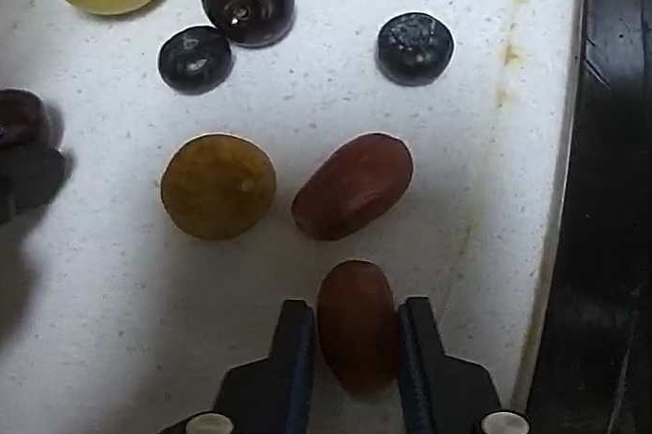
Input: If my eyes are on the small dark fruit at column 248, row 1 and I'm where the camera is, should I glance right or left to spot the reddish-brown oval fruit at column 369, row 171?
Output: Right
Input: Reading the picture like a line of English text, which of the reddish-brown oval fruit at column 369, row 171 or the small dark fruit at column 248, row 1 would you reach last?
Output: The reddish-brown oval fruit
